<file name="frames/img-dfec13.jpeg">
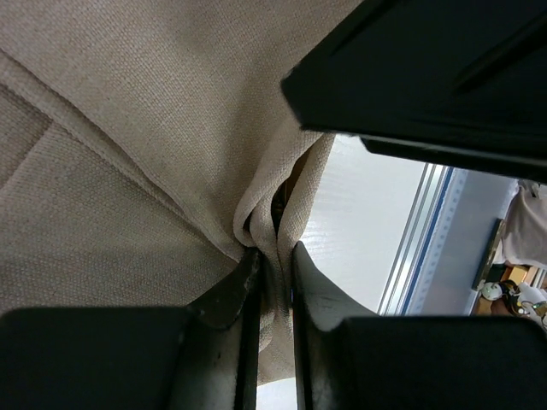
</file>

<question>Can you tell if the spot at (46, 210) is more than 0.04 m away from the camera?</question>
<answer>Yes</answer>
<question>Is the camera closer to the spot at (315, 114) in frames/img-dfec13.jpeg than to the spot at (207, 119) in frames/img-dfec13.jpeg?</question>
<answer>Yes</answer>
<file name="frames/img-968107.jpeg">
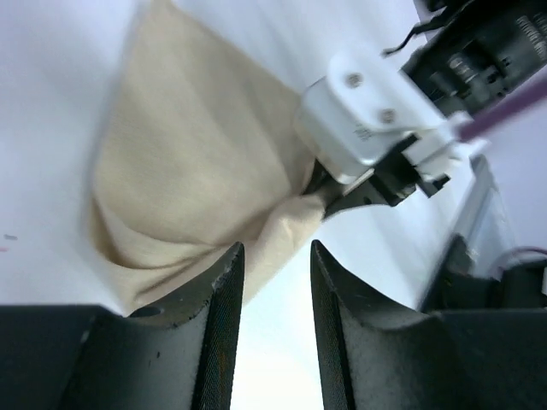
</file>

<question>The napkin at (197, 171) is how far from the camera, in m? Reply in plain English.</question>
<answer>Depth: 0.248 m.</answer>
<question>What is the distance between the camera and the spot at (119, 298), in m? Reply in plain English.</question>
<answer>The camera is 0.207 m from the spot at (119, 298).</answer>
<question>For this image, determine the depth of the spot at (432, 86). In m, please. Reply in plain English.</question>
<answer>Approximately 0.193 m.</answer>
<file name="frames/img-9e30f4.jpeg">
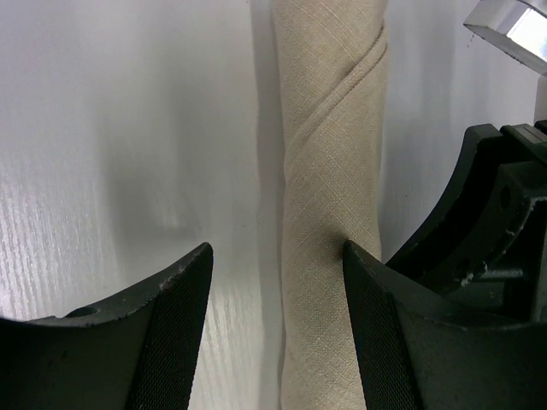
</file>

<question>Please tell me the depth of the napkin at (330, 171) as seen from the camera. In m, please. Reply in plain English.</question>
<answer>0.147 m from the camera.</answer>
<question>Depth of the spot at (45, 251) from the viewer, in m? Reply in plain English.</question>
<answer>I'd say 0.130 m.</answer>
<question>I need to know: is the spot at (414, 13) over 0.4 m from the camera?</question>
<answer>No</answer>
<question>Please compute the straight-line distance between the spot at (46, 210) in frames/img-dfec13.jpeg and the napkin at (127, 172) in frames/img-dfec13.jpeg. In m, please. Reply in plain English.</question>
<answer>About 0.023 m apart.</answer>
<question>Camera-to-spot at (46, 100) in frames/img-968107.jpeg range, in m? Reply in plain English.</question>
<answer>Maybe 0.189 m.</answer>
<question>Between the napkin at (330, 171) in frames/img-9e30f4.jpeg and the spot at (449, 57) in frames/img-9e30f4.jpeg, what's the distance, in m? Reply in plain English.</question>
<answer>That's roughly 0.138 m.</answer>
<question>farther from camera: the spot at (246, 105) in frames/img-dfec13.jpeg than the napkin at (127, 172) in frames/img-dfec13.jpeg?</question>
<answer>Yes</answer>
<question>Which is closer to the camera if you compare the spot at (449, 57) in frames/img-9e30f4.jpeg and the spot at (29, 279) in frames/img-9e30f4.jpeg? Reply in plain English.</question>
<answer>The spot at (29, 279) in frames/img-9e30f4.jpeg.</answer>
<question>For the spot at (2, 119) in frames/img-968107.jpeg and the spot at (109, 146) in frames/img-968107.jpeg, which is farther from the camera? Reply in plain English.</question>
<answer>The spot at (109, 146) in frames/img-968107.jpeg lies farther out.</answer>
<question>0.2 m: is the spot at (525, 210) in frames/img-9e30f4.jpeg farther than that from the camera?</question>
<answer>No</answer>
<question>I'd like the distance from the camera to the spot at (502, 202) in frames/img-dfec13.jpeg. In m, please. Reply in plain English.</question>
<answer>Around 0.623 m.</answer>
